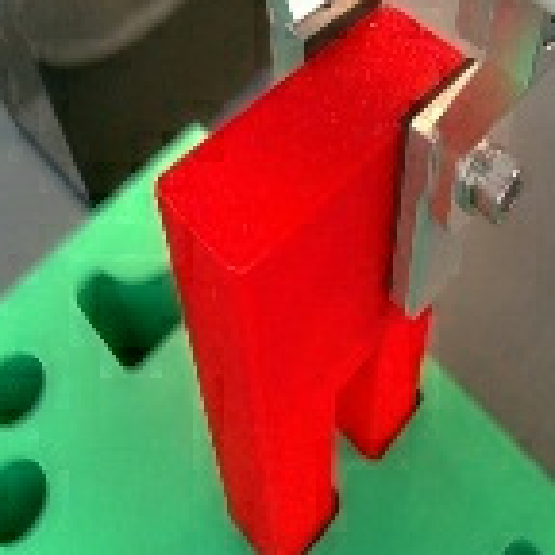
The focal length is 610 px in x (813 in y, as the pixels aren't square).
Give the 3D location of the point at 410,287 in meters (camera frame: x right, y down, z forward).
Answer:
(0.029, 0.002, 0.131)

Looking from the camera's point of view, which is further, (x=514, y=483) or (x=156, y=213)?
(x=156, y=213)

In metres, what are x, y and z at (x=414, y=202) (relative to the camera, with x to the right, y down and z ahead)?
(0.027, -0.011, 0.118)

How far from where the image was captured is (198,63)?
310 millimetres

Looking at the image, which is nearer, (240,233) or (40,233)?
(240,233)

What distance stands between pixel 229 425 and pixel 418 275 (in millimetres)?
50

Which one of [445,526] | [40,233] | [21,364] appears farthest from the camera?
[40,233]

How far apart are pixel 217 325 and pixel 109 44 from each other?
187mm

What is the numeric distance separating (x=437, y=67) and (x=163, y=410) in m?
0.123

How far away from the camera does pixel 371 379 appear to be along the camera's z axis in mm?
162

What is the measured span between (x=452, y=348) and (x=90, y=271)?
5.84 inches

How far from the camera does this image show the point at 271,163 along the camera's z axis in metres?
0.114

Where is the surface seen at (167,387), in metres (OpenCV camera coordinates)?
(-0.037, 0.028, 0.205)

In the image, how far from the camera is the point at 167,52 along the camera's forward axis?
0.294 m

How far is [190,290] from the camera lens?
119mm

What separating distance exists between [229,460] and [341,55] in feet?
0.256

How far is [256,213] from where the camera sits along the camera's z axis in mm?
108

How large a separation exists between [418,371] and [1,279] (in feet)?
0.686

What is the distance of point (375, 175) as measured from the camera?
0.381ft

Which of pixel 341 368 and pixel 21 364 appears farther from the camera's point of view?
pixel 21 364

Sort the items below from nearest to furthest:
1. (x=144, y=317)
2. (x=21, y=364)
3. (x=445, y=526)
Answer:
(x=445, y=526) → (x=21, y=364) → (x=144, y=317)

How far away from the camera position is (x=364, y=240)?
12.3 centimetres

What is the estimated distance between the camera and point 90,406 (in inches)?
8.07
